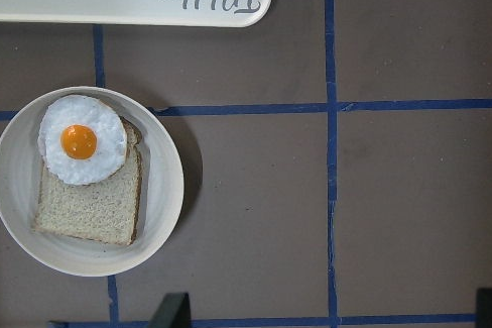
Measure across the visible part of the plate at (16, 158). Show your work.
Physical span ≈ 19.7 cm
Edges: (88, 87), (88, 276)
Apparent span = 276 - 87 = 189 px
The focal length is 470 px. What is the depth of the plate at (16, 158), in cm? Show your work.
Distance = focal length · physical span / apparent span = 470 · 19.7 / 189 = 49.0 cm
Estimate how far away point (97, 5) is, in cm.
48.5
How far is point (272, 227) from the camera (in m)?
0.512
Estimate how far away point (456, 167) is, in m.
0.505
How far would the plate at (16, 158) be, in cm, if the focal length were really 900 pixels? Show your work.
Distance = focal length · physical span / apparent span = 900 · 19.7 / 189 = 93.8 cm
